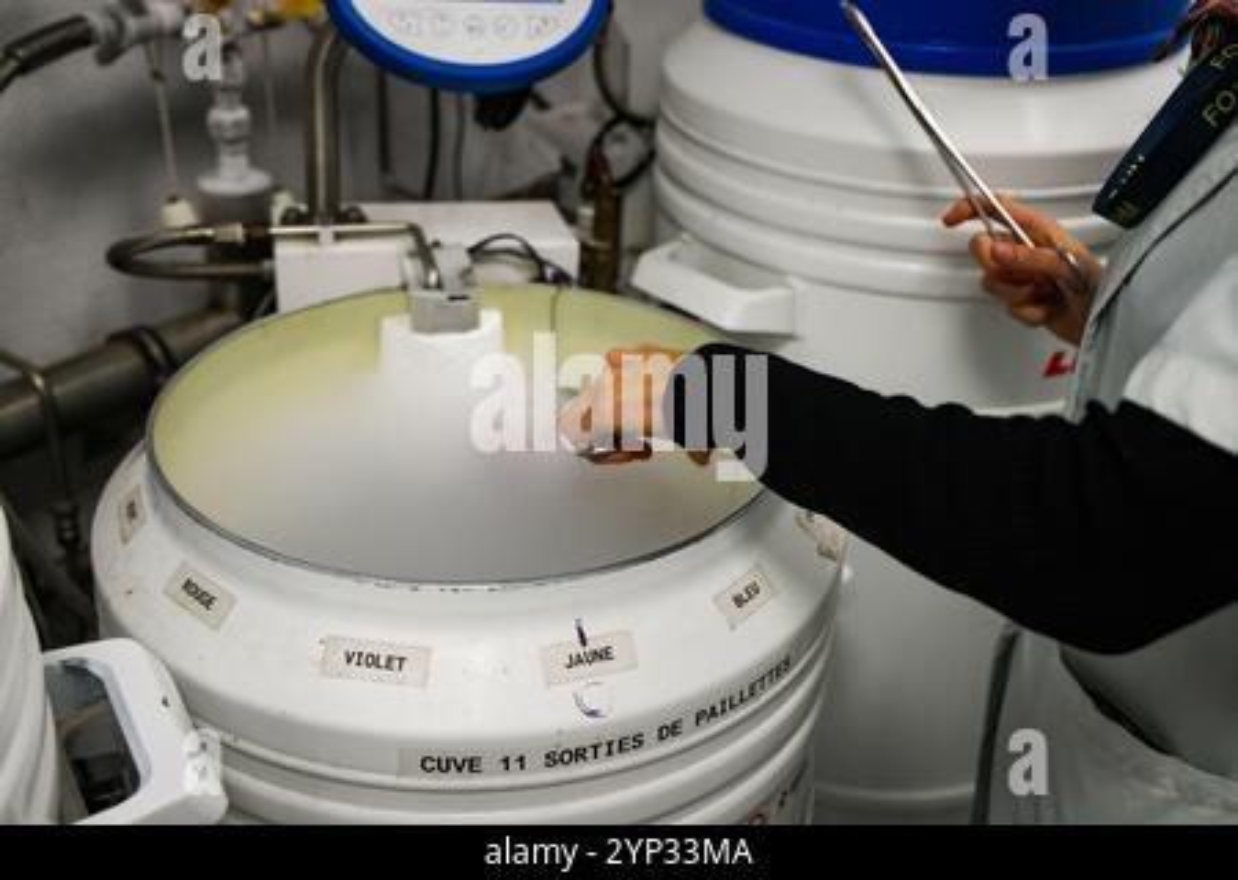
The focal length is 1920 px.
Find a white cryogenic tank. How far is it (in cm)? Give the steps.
Pixel: (463, 589)
Opposite edges: (116, 479), (821, 699)
Span in the image = √((821 - 116)² + (699 - 479)²) = 739 px
Real span ≈ 64.0 cm
Distance = focal length × real span / span in the image = 1920 × 64.0 / 739 = 166.3 cm
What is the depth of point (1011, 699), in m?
2.020
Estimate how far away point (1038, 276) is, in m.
1.936
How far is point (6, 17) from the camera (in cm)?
212.4
